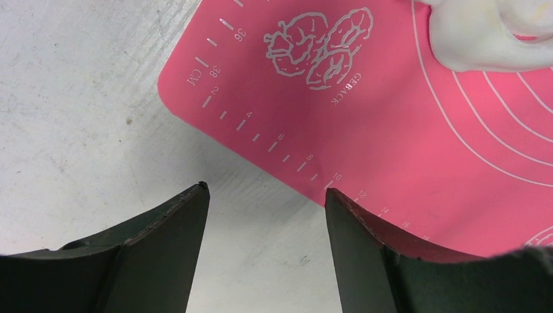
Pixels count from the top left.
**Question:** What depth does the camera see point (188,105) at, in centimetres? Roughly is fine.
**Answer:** Maybe 13 cm.

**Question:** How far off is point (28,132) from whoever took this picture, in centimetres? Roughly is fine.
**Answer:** 14 cm, roughly.

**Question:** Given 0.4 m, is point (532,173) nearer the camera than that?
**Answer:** yes

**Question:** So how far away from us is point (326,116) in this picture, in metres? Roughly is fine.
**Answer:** Maybe 0.14 m.

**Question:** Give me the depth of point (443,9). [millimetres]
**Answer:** 115 mm from the camera.

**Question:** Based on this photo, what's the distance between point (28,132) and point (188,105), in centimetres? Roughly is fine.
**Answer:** It's about 8 cm.

